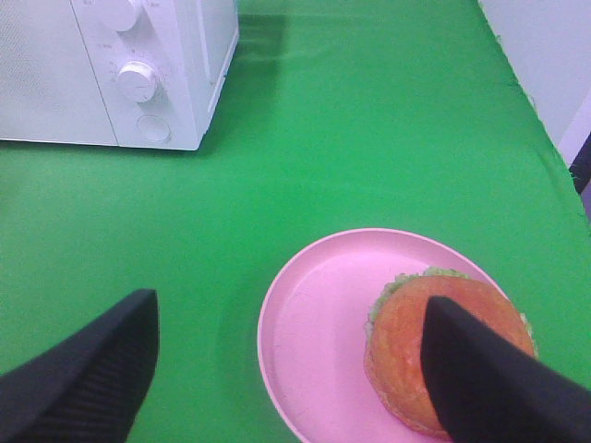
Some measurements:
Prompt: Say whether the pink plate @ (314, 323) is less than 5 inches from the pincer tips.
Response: no

